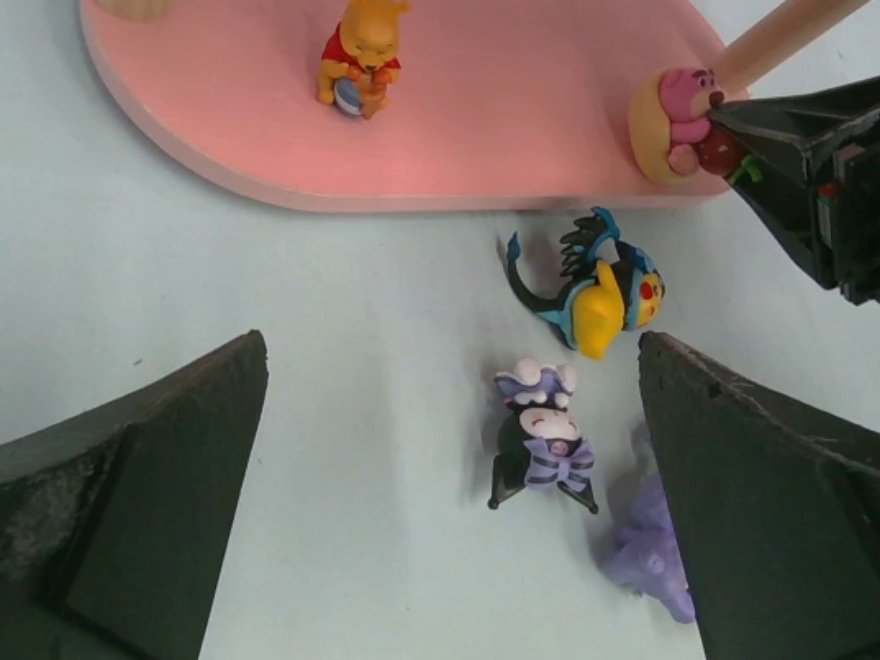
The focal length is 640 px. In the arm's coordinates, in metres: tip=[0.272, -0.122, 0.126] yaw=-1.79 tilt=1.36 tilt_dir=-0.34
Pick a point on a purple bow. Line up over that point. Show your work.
Purple bow: at (559, 462)
Spot straight below the gripper: (308, 438)
Offset right in the picture ≈ 0.094 m
Offset up in the picture ≈ -0.008 m
Picture right, in the arm's axes = (cos(yaw), sin(yaw)) = (cos(-1.79), sin(-1.79)) = (-0.217, -0.976)
Picture up, in the arm's axes = (-sin(yaw), cos(yaw)) = (0.976, -0.217)
Move = offset right × picture right + offset up × picture up = 0.094 × (-0.217, -0.976) + (-0.008) × (0.976, -0.217) = (-0.028, -0.090) m
Target = tip + move = (0.272, -0.122) + (-0.028, -0.090) = (0.244, -0.212) m
Distance to move = √((-0.028)² + (-0.090)²) = 0.094 m
Already lined up (within 0.02 m)? 0.094 ≥ 0.02, so no
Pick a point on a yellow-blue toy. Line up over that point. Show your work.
Yellow-blue toy: at (607, 292)
Spot straight below the gripper: (308, 438)
Offset right in the picture ≈ 0.125 m
Offset up in the picture ≈ 0.072 m
Picture right, in the arm's axes = (cos(yaw), sin(yaw)) = (cos(-1.79), sin(-1.79)) = (-0.217, -0.976)
Picture up, in the arm's axes = (-sin(yaw), cos(yaw)) = (0.976, -0.217)
Move = offset right × picture right + offset up × picture up = 0.125 × (-0.217, -0.976) + 0.072 × (0.976, -0.217) = (0.043, -0.138) m
Target = tip + move = (0.272, -0.122) + (0.043, -0.138) = (0.315, -0.260) m
Distance to move = √(0.043² + (-0.138)²) = 0.145 m
Already lined up (within 0.02 m)? 0.145 ≥ 0.02, so no
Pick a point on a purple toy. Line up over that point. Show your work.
Purple toy: at (648, 546)
Spot straight below the gripper: (308, 438)
Offset right in the picture ≈ 0.140 m
Offset up in the picture ≈ -0.038 m
Picture right, in the arm's axes = (cos(yaw), sin(yaw)) = (cos(-1.79), sin(-1.79)) = (-0.217, -0.976)
Picture up, in the arm's axes = (-sin(yaw), cos(yaw)) = (0.976, -0.217)
Move = offset right × picture right + offset up × picture up = 0.140 × (-0.217, -0.976) + (-0.038) × (0.976, -0.217) = (-0.067, -0.128) m
Target = tip + move = (0.272, -0.122) + (-0.067, -0.128) = (0.205, -0.250) m
Distance to move = √((-0.067)² + (-0.128)²) = 0.144 m
Already lined up (within 0.02 m)? 0.144 ≥ 0.02, so no
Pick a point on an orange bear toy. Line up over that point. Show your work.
Orange bear toy: at (361, 51)
Spot straight below the gripper: (308, 438)
Offset right in the picture ≈ -0.010 m (measured parallel to the ground, though from here the point appears right of the landing spot)
Offset up in the picture ≈ 0.134 m
Picture right, in the arm's axes = (cos(yaw), sin(yaw)) = (cos(-1.79), sin(-1.79)) = (-0.217, -0.976)
Picture up, in the arm's axes = (-sin(yaw), cos(yaw)) = (0.976, -0.217)
Move = offset right × picture right + offset up × picture up = -0.010 × (-0.217, -0.976) + 0.134 × (0.976, -0.217) = (0.133, -0.019) m
Target = tip + move = (0.272, -0.122) + (0.133, -0.019) = (0.405, -0.141) m
Distance to move = √(0.133² + (-0.019)²) = 0.134 m
Already lined up (within 0.02 m)? 0.134 ≥ 0.02, so no
